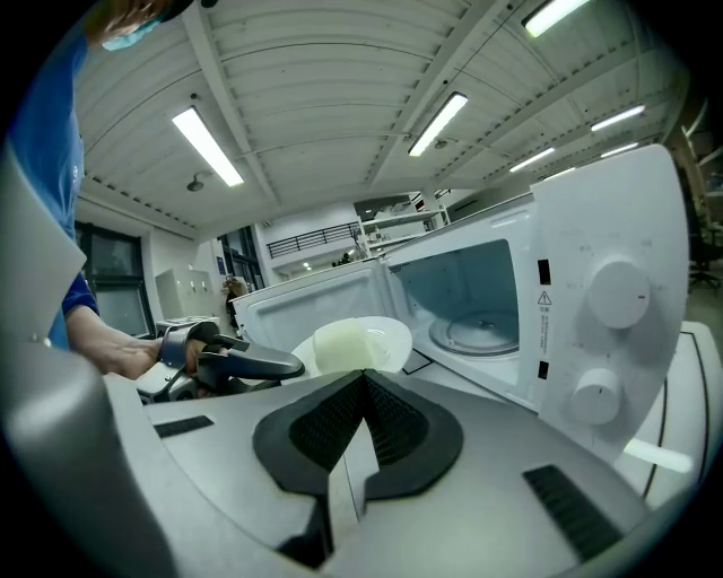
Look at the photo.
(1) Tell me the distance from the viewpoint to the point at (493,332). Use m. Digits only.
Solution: 0.269
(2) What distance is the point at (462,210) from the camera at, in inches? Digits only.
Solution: 170.7
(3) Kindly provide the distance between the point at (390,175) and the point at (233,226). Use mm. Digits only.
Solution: 3383
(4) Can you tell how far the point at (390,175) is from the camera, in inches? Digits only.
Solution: 124.2
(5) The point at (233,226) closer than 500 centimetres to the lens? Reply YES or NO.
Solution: YES
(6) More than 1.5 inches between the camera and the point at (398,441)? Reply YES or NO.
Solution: YES
